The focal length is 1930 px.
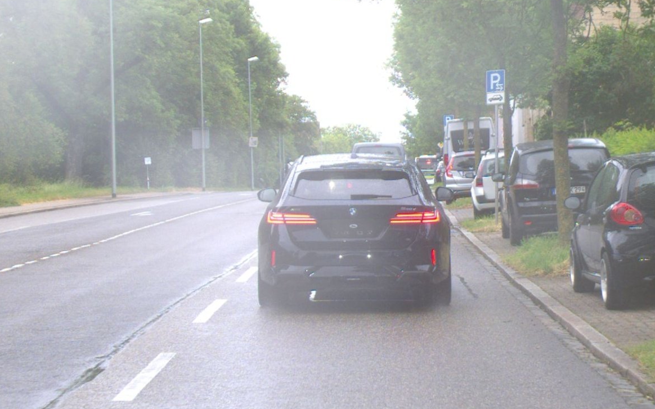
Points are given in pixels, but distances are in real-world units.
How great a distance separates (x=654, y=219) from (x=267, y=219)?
355 cm

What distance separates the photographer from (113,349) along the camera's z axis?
15443 mm

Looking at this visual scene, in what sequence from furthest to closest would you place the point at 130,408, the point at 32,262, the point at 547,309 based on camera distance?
the point at 32,262, the point at 547,309, the point at 130,408

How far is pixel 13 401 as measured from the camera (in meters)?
12.2

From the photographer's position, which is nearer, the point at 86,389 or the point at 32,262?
the point at 86,389

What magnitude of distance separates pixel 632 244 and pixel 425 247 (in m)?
1.90

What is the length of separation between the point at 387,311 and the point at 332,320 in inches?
20.7

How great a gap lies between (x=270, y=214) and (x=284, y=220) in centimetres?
15

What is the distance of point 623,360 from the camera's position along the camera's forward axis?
14.0 metres

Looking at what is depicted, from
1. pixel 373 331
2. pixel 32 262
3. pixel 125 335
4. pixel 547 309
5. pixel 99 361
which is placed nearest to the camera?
pixel 99 361

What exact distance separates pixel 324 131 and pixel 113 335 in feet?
8.95

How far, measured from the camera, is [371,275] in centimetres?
1775

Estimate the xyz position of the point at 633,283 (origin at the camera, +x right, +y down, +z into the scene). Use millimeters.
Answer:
(2817, 721, 17711)

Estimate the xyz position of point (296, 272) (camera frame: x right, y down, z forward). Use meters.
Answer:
(-0.28, 0.62, 17.83)

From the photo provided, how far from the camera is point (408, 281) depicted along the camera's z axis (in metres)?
17.7

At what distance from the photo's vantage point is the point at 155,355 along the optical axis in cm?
1502

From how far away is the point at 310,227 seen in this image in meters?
17.7

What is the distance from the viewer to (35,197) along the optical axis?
226 feet

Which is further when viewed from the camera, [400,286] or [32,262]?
[32,262]

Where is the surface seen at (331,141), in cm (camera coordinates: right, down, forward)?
(4, -58, 1771)

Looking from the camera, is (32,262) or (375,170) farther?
(32,262)

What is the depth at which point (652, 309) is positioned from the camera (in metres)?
18.1

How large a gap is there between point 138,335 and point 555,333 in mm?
3878
